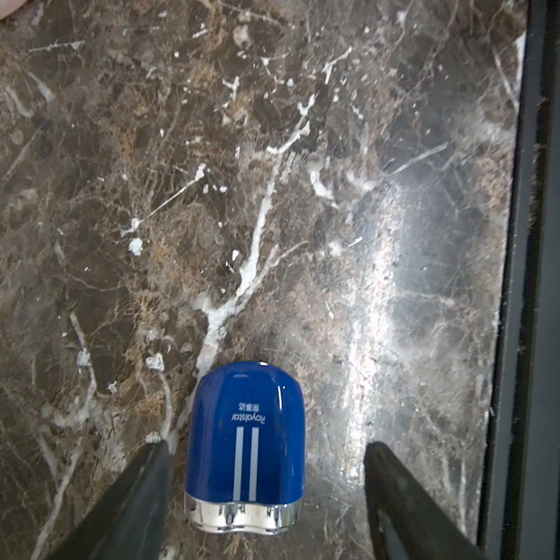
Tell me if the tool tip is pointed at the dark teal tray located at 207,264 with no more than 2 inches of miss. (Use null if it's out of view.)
null
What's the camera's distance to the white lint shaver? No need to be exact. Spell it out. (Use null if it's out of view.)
null
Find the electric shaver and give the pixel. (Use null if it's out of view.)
246,446
